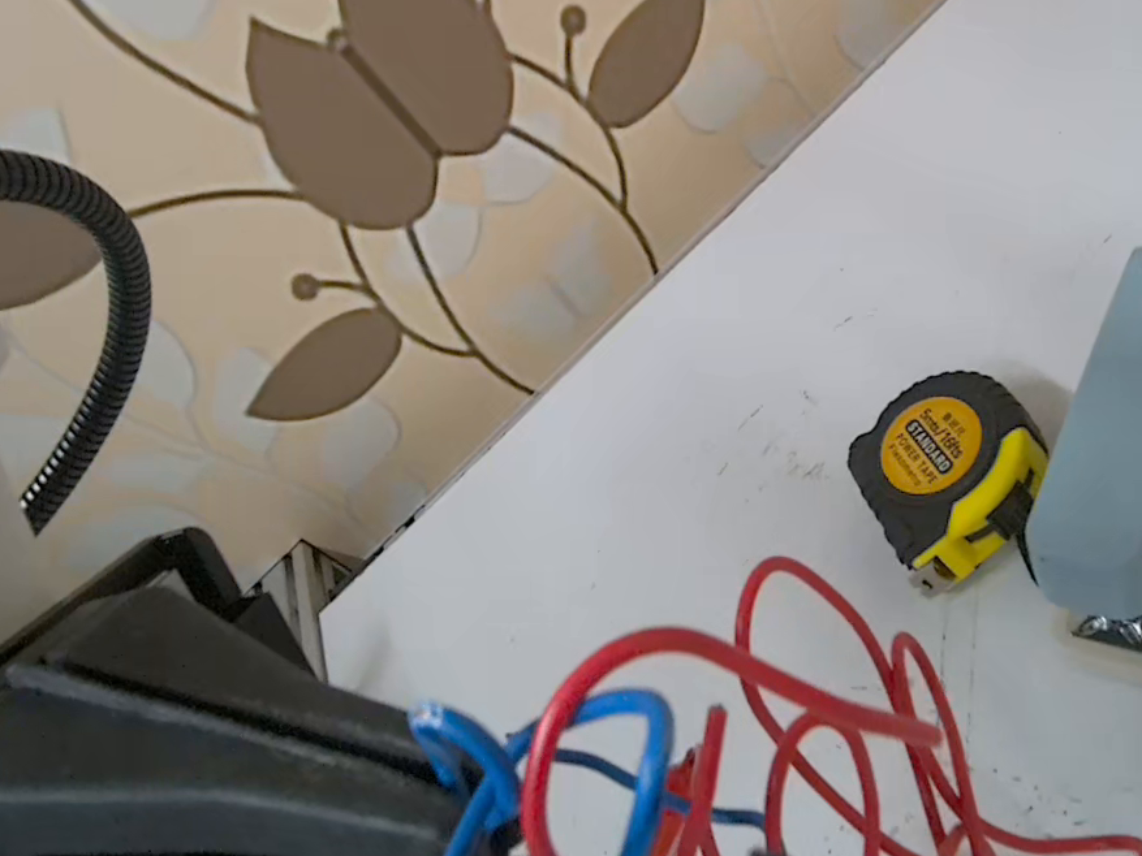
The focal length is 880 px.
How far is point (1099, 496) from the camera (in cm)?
26.7
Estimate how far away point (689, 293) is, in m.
0.548
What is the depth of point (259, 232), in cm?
53.3
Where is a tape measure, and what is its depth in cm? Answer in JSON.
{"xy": [946, 466], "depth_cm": 33.6}
